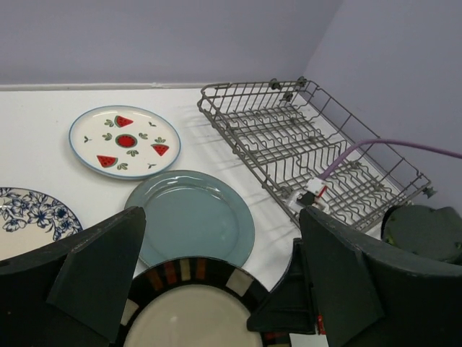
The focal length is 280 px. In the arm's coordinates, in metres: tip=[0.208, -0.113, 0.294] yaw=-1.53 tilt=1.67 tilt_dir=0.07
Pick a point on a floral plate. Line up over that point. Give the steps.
Floral plate: at (36, 220)
Spot straight below the gripper: (160, 338)
Gap right in the picture ~ -0.194 m
Gap up in the picture ~ 0.143 m
Picture right, in the arm's axes = (cos(yaw), sin(yaw)) = (cos(-1.53), sin(-1.53)) = (0.041, -0.999)
Picture up, in the arm's axes = (-sin(yaw), cos(yaw)) = (0.999, 0.041)
Move = gap right * picture right + gap up * picture up = -0.194 * (0.041, -0.999) + 0.143 * (0.999, 0.041) = (0.135, 0.200) m
Target = tip + move = (0.208, -0.113) + (0.135, 0.200) = (0.343, 0.087) m
Length of the move = sqrt(0.135**2 + 0.200**2) = 0.241 m
Already lined up (within 0.02 m)? 0.241 >= 0.02, so no
